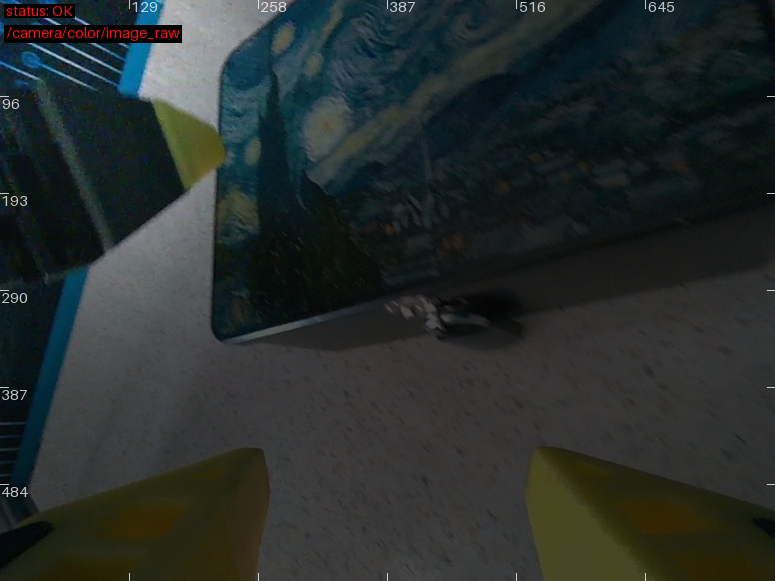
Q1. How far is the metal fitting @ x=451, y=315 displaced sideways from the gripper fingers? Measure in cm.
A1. 2.2 centimeters to the right.

